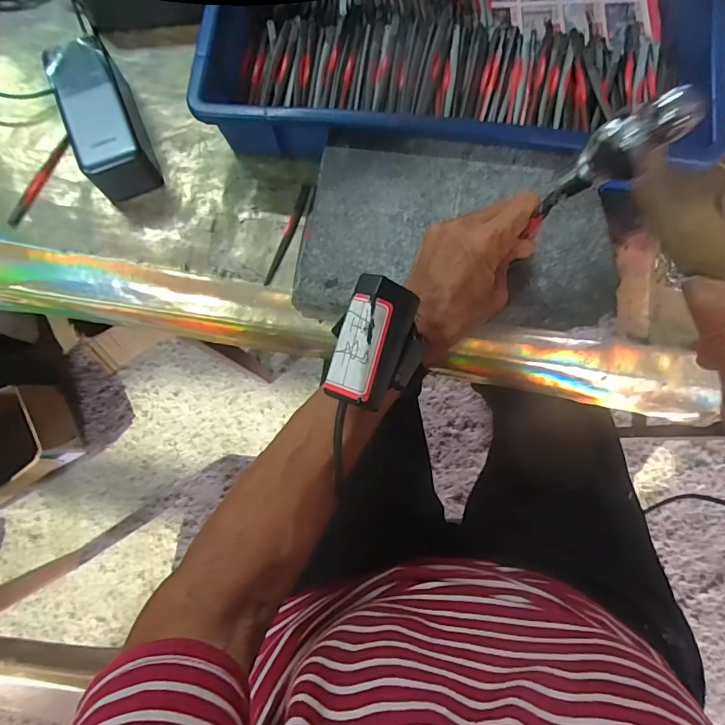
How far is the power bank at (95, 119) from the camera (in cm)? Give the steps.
Edge pixels: (72, 40), (131, 199)
Real span ≈ 15.2 cm
Span in pixels = √((131 − 72)² + (199 − 40)²) = 170 px
Focal length ≈ 460 px
Depth = focal length × real span / span in pixels = 460 × 15.2 / 170 = 41.1 cm
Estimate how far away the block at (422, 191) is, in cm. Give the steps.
Edge pixels: (301, 238), (613, 250)
Real span ≈ 25.7 cm
Span in pixels = √((613 − 301)² + (250 − 238)²) = 312 px
Depth = focal length × real span / span in pixels = 460 × 25.7 / 312 = 37.9 cm
